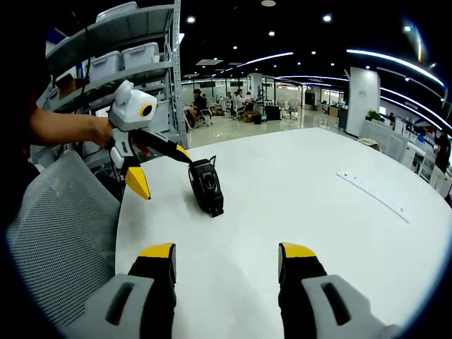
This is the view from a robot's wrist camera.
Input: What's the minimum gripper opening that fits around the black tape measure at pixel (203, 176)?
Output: Close to 5.0 centimetres.
